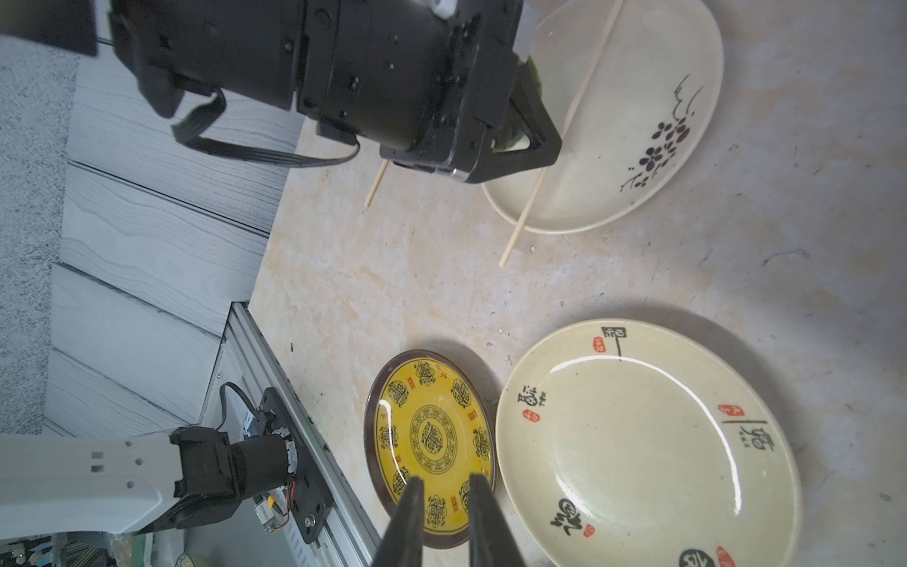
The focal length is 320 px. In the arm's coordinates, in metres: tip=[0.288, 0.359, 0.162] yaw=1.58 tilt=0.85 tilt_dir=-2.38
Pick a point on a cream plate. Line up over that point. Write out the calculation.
Cream plate: pixel (647, 459)
Spot straight below the gripper: (586, 408)
Gap right in the picture ~ 0.033 m
Gap up in the picture ~ -0.023 m
Picture right, in the arm's axes = (cos(yaw), sin(yaw)) = (cos(1.58), sin(1.58)) = (-0.009, 1.000)
Picture up, in the arm's axes = (-sin(yaw), cos(yaw)) = (-1.000, -0.009)
Move = gap right * picture right + gap up * picture up = 0.033 * (-0.009, 1.000) + (-0.023) * (-1.000, -0.009) = (0.023, 0.033) m
Goal = tip + move = (0.288, 0.359) + (0.023, 0.033) = (0.311, 0.392) m
Distance to move = sqrt(0.023**2 + 0.033**2) = 0.040 m
Lined up already (within 0.02 m)? 0.040 >= 0.02, so no
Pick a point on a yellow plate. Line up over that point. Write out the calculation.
Yellow plate: pixel (430, 438)
Spot straight below the gripper: (586, 408)
Gap right in the picture ~ -0.135 m
Gap up in the picture ~ -0.041 m
Picture right, in the arm's axes = (cos(yaw), sin(yaw)) = (cos(1.58), sin(1.58)) = (-0.009, 1.000)
Picture up, in the arm's axes = (-sin(yaw), cos(yaw)) = (-1.000, -0.009)
Move = gap right * picture right + gap up * picture up = -0.135 * (-0.009, 1.000) + (-0.041) * (-1.000, -0.009) = (0.042, -0.135) m
Goal = tip + move = (0.288, 0.359) + (0.042, -0.135) = (0.330, 0.224) m
Distance to move = sqrt(0.042**2 + (-0.135)**2) = 0.141 m
Lined up already (within 0.02 m)? 0.141 >= 0.02, so no
